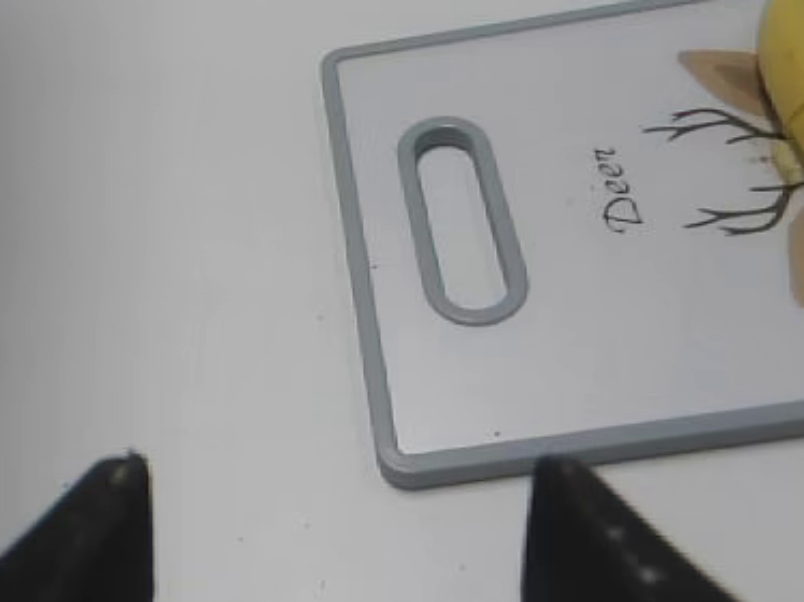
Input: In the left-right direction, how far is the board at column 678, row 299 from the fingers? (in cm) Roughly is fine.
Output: Looks like 13 centimeters right.
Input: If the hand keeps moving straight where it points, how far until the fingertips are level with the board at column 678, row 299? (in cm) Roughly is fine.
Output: 26 centimeters.
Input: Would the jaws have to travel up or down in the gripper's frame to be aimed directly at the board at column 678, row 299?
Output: Go down.
